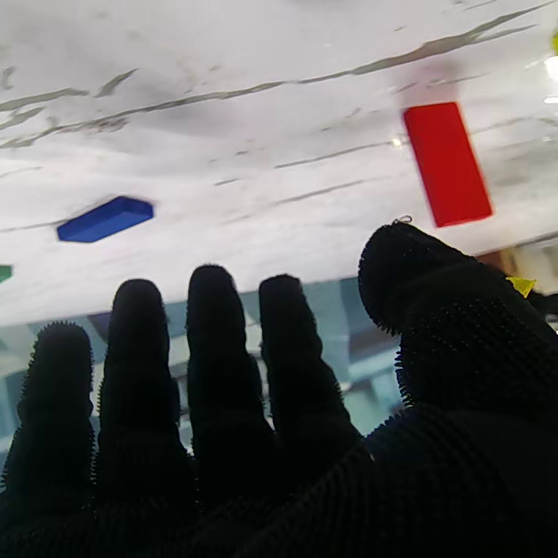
**Question:** How far should the jaws open to grab the small red wooden domino block at 435,125 (centimeters)? Tell me briefly.
**Answer:** Roughly 2.0 centimetres.

